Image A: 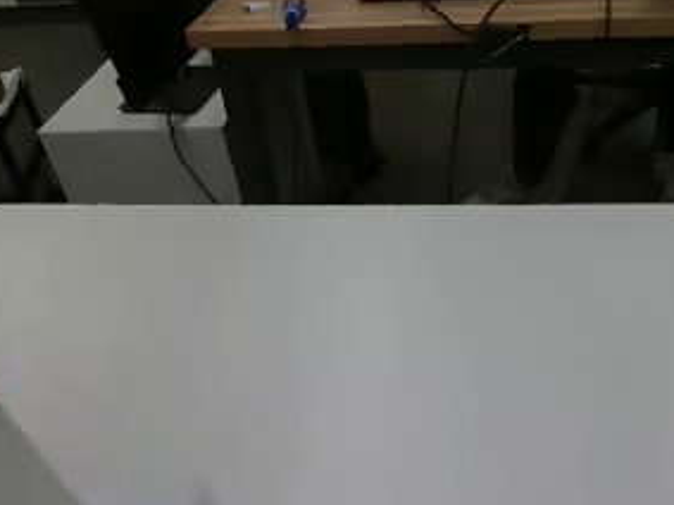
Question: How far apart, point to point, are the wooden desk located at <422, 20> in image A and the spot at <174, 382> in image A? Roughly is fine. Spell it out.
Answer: Seven hundred seventy-one millimetres

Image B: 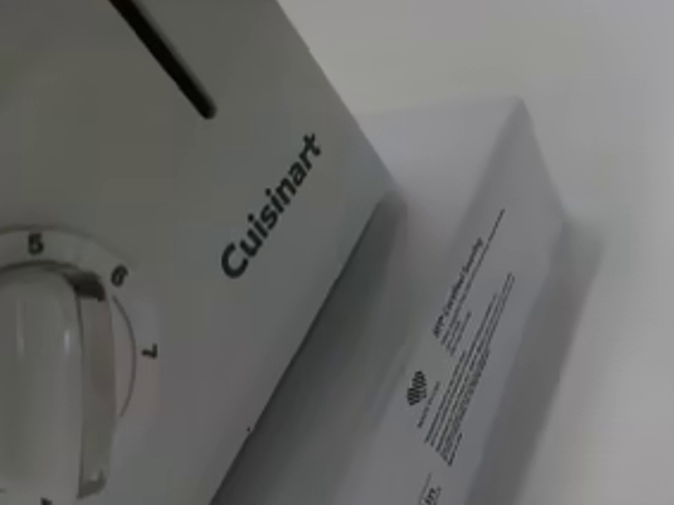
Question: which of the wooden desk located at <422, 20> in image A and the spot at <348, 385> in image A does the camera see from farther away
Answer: The wooden desk located at <422, 20> in image A

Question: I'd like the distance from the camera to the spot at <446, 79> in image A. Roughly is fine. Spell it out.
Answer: Two thousand four hundred sixty-nine millimetres

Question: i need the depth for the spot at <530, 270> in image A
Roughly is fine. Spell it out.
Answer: Four hundred eighty millimetres

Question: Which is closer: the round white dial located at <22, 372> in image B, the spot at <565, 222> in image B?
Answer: The round white dial located at <22, 372> in image B

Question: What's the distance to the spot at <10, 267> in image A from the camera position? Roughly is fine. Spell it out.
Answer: Five hundred fifty-eight millimetres

